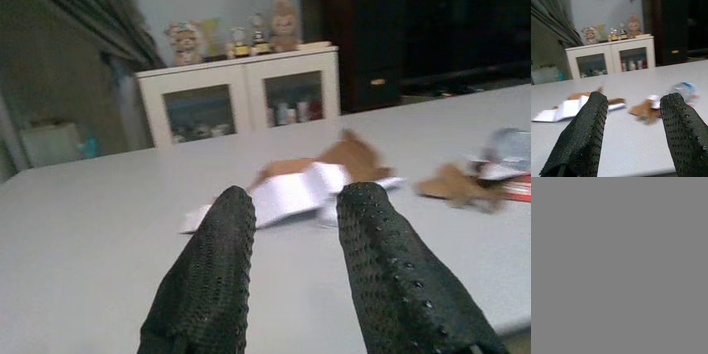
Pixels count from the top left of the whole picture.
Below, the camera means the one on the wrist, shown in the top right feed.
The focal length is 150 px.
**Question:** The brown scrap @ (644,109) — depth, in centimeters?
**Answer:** 39.0 centimeters

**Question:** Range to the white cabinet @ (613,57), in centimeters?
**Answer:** 122.3 centimeters

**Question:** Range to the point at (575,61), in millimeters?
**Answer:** 1206 millimeters

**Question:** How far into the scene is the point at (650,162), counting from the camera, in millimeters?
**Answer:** 251 millimeters

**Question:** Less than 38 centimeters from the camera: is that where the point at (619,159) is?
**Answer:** Yes

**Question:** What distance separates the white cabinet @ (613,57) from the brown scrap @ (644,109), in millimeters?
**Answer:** 896 millimeters

